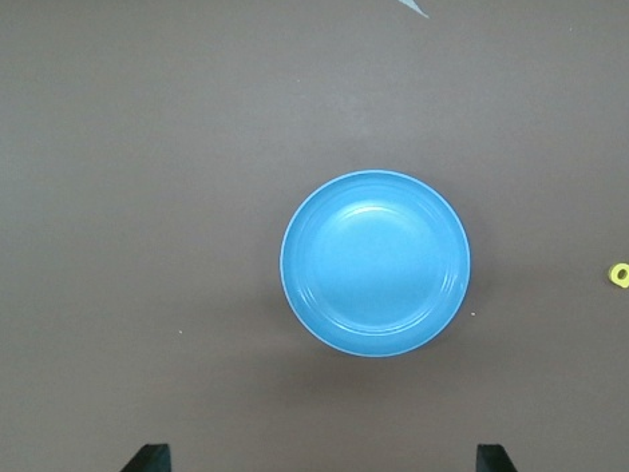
Any idea how far the spot at [341, 290] is from the spot at [11, 313]? (Unit: cm) Leave out the unit. Answer: 37.6
What is the distance between the camera and the spot at [383, 161]? (Unit: cm) Leave out the unit. Answer: 55.2
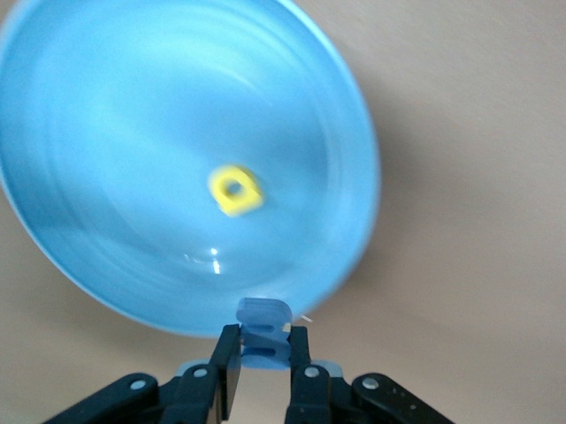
Any idea how far the spot at [392, 367] is from the spot at [17, 52]? (Unit: cm) Leave out the unit. Answer: 28.9
What is the distance between the camera and the spot at [204, 302]? (Unit: cm) Leave out the unit. Answer: 21.8
